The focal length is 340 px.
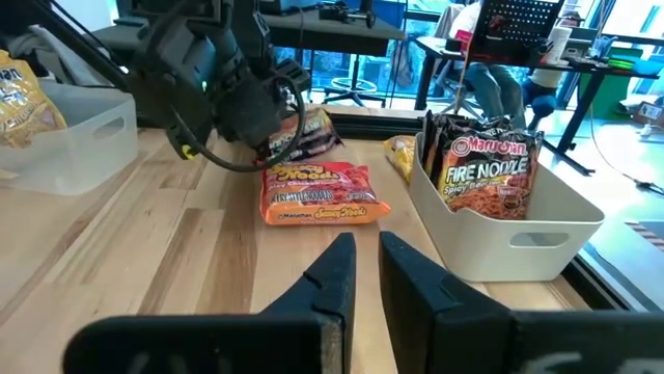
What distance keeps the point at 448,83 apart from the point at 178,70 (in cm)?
328.8

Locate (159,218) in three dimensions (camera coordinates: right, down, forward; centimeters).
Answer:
(-19.4, 3.5, 36.6)

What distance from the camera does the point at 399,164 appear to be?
49.6 cm

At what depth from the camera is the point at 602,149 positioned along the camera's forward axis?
3.14 m

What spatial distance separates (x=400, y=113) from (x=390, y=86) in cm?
302.0

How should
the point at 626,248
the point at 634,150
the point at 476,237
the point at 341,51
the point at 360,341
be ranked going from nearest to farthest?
the point at 360,341, the point at 476,237, the point at 341,51, the point at 626,248, the point at 634,150

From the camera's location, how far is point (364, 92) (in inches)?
141.76

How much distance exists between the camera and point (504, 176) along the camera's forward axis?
39.9 centimetres

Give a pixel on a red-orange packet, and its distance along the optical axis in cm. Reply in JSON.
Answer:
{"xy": [316, 192], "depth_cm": 37.1}

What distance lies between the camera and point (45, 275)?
28.6 centimetres

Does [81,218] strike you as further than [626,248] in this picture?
No

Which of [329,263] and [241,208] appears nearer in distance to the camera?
[329,263]

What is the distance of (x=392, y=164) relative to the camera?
53.6 cm

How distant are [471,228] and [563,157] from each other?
10.383 ft

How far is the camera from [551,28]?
6.600 ft

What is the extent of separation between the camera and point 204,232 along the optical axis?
35.6cm

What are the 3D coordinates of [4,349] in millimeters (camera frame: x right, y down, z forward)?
(-230, 112, 231)

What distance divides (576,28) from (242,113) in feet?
9.23
